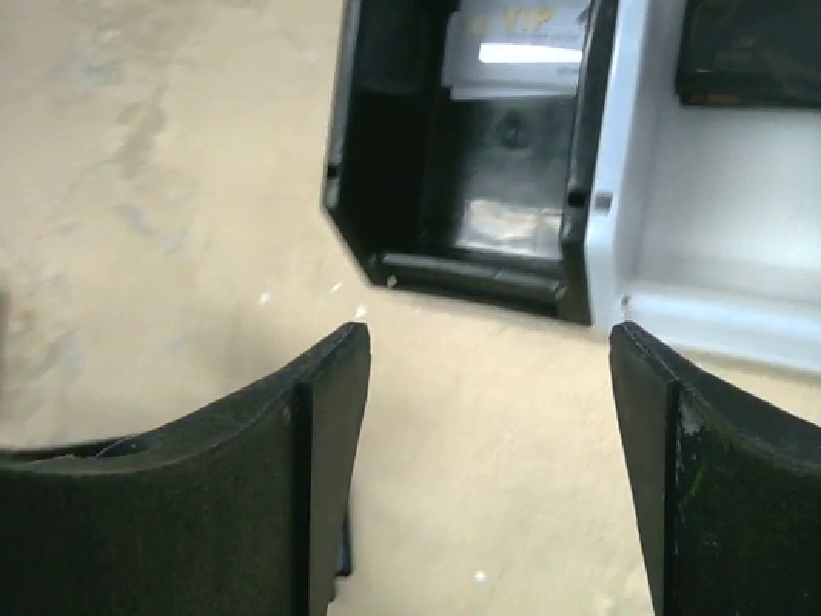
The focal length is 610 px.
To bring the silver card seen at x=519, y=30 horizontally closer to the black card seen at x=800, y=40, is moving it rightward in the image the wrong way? No.
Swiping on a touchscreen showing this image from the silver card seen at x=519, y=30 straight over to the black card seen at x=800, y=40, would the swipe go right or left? Right.
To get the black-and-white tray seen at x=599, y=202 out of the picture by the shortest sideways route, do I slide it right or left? Right.
